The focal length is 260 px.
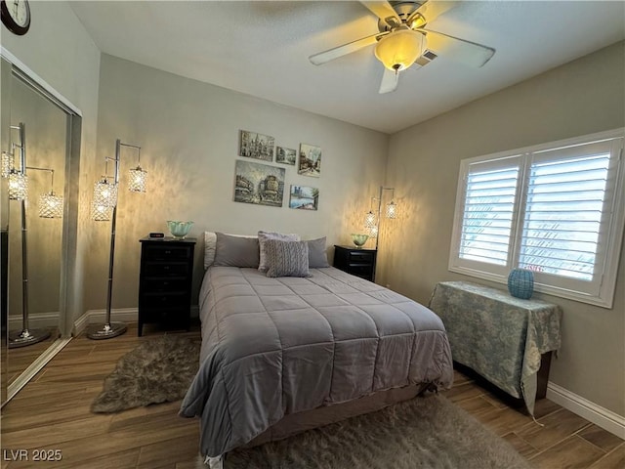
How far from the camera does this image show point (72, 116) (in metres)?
2.22

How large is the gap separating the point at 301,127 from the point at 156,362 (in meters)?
3.04

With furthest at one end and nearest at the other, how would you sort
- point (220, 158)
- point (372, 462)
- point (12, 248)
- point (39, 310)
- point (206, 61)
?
point (220, 158), point (206, 61), point (39, 310), point (12, 248), point (372, 462)

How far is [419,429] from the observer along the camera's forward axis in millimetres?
1616

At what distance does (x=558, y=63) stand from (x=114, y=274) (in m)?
4.56

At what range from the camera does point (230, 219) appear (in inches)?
127

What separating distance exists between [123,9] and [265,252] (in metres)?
2.23

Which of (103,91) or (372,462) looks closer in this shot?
(372,462)

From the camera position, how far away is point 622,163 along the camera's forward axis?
5.96 feet

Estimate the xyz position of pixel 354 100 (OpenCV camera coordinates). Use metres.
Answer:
(0.49, -1.59, 3.10)

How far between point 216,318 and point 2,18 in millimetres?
1915

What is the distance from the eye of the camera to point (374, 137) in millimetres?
4031

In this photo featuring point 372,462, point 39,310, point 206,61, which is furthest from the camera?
point 206,61

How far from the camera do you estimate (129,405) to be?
1610 mm

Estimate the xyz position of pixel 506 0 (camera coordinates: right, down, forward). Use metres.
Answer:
(1.19, -1.43, 1.61)

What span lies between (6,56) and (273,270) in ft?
7.00

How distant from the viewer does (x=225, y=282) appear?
2.10m

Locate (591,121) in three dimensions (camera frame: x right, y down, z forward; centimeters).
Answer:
(211, -85, 199)

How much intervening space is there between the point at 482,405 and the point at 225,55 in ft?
11.8

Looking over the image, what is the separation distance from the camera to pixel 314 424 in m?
1.55

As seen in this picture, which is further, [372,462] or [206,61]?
[206,61]

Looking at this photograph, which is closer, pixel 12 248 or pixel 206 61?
pixel 12 248

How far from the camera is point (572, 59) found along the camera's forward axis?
6.82ft
